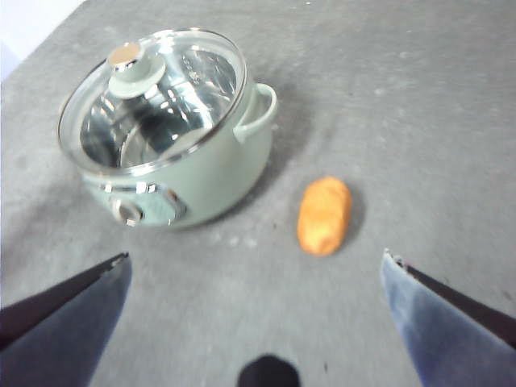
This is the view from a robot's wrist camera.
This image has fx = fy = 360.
(1) If the left arm grips the lid at <158, 124> across its width and the right arm grips the potato at <325, 210> the same way, which arm's gripper is open narrower, left arm or right arm? Return JSON.
Solution: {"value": "right arm"}
(2) If someone at the camera is told to take the leftmost of the two, which do they pick, the potato at <325, 210> or the lid at <158, 124>? Return JSON.
Solution: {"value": "the lid"}
(3) After a horizontal flip of the picture, would the potato at <325, 210> sit further to the right or left than the lid at <158, 124>? Return JSON.
Solution: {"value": "left"}
